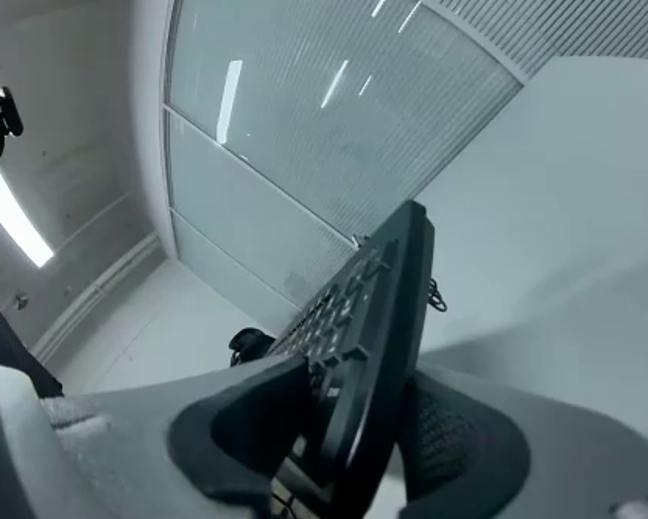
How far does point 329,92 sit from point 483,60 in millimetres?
586

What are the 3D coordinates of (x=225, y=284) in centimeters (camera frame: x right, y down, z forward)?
(-114.7, 29.6, 266.3)

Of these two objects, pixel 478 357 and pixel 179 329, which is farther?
pixel 179 329

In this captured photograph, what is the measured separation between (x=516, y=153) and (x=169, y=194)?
2435mm

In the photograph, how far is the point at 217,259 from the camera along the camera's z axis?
2319mm

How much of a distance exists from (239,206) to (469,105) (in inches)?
57.33

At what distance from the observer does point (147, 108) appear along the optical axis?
1.324 metres

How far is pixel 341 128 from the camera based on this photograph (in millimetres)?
904

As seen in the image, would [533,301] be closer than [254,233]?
Yes

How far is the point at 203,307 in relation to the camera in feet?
9.371

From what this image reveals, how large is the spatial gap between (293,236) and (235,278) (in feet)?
3.854

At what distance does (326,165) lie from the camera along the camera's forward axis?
106.5 centimetres

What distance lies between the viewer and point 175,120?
130.6 centimetres

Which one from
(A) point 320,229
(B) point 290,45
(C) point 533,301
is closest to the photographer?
(C) point 533,301

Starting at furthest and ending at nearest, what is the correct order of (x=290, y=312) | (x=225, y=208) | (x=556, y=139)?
(x=290, y=312)
(x=225, y=208)
(x=556, y=139)

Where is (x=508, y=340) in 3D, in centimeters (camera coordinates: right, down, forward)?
(18.2, 8.5, 19.0)

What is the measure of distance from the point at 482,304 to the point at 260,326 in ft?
9.930

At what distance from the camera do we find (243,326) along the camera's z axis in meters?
2.908

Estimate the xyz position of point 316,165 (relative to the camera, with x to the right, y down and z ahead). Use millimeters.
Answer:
(-39, -452, 1090)

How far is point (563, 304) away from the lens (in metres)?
0.150

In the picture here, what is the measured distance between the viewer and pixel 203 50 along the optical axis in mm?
890

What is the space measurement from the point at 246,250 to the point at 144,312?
1.924 metres

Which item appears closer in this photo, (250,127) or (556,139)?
(556,139)
